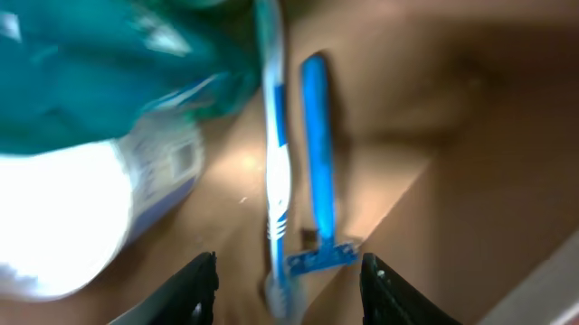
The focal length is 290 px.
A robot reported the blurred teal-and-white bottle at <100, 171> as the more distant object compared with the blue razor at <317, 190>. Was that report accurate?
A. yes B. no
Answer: B. no
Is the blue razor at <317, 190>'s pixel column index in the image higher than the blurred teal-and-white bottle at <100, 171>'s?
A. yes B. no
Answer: A. yes
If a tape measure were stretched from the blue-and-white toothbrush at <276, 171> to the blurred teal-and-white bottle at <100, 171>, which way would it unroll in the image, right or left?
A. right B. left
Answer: B. left
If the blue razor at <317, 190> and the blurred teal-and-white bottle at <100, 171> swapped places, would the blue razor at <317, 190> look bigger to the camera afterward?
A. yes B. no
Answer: A. yes
